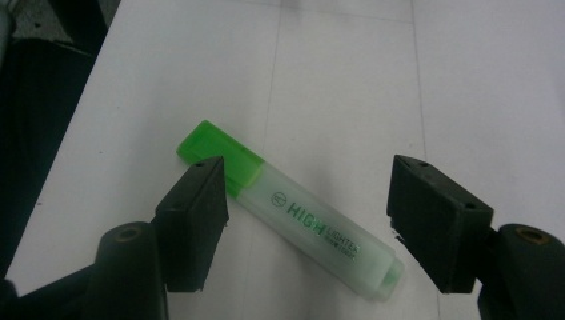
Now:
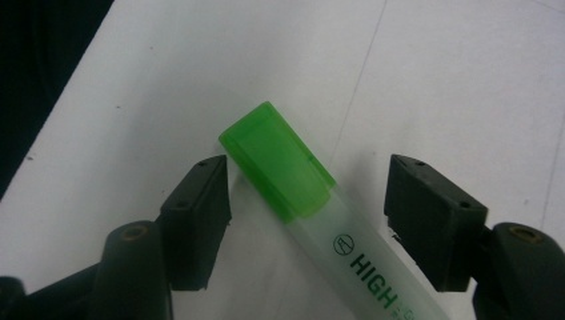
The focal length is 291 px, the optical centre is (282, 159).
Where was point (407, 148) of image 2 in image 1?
[316, 131]
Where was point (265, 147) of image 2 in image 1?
[210, 149]
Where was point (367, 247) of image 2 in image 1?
[295, 197]
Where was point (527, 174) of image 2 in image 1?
[405, 127]
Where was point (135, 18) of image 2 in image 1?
[103, 90]
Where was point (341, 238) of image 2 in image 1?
[275, 195]
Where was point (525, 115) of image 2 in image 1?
[393, 90]
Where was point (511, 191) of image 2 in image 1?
[397, 142]
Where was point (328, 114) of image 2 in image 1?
[254, 121]
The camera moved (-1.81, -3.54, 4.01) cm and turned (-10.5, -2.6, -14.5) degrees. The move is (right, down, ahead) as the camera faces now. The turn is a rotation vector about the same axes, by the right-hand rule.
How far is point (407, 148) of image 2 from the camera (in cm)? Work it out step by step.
Same point in image 1: (316, 131)
Lens distortion: small
Without the rotation = (316, 131) rotated by (10.5, 2.6, 14.5) degrees = (344, 87)
Parallax in x = 344 − 407 = -63 px
Pixels from centre = 344 − 282 = 62 px
Depth = (focal length × move right − pixels from centre × move ahead) / parallax = (291 × (-1.81) − 62 × 4.01) / (-63) = (-526.71 − 248.62) / (-63) = -775.33 / (-63) = 12.3 cm
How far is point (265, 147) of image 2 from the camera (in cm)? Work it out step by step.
Same point in image 1: (210, 149)
Lens distortion: small
Without the rotation = (210, 149) rotated by (10.5, 2.6, 14.5) degrees = (234, 79)
Parallax in y = 79 − 147 = -68 px
Pixels from centre = 79 − 159 = -80 px
Depth = (focal length × move down − pixels from centre × move ahead) / parallax = (291 × (-3.54) − (-80) × 4.01) / (-68) = (-1030.14 − (-320.8)) / (-68) = -709.34 / (-68) = 10.4 cm
